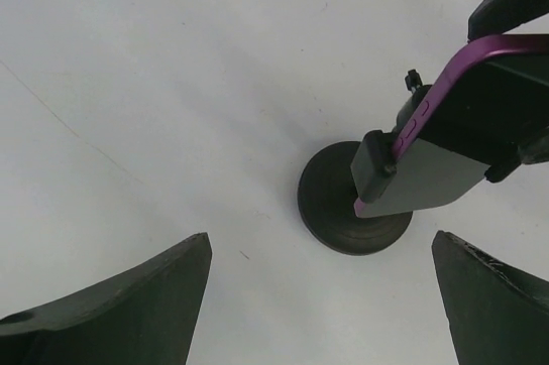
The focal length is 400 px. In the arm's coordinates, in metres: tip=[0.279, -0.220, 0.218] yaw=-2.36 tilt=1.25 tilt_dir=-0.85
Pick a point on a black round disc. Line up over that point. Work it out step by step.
Black round disc: at (328, 195)
Where the gripper would land: (284, 294)
Error right in the picture ≈ 0.038 m
Error up in the picture ≈ 0.089 m
Picture right, in the arm's axes = (cos(yaw), sin(yaw)) = (cos(-2.36), sin(-2.36)) = (-0.710, -0.704)
Picture up, in the arm's axes = (-sin(yaw), cos(yaw)) = (0.704, -0.710)
Move = error right * picture right + error up * picture up = 0.038 * (-0.710, -0.704) + 0.089 * (0.704, -0.710) = (0.036, -0.090) m
Target = tip + move = (0.279, -0.220) + (0.036, -0.090) = (0.315, -0.310) m
Distance to move = sqrt(0.036^2 + (-0.090)^2) = 0.097 m
Already lined up (within 0.02 m)? 0.097 >= 0.02, so no
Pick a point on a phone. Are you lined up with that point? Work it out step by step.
Phone: at (508, 85)
Where the gripper would land: (284, 294)
Error right in the picture ≈ 0.064 m
Error up in the picture ≈ 0.049 m
Picture right, in the arm's axes = (cos(yaw), sin(yaw)) = (cos(-2.36), sin(-2.36)) = (-0.710, -0.704)
Picture up, in the arm's axes = (-sin(yaw), cos(yaw)) = (0.704, -0.710)
Move = error right * picture right + error up * picture up = 0.064 * (-0.710, -0.704) + 0.049 * (0.704, -0.710) = (-0.011, -0.080) m
Target = tip + move = (0.279, -0.220) + (-0.011, -0.080) = (0.268, -0.300) m
Distance to move = sqrt((-0.011)^2 + (-0.080)^2) = 0.081 m
Lined up (within 0.02 m)? 0.081 >= 0.02, so no
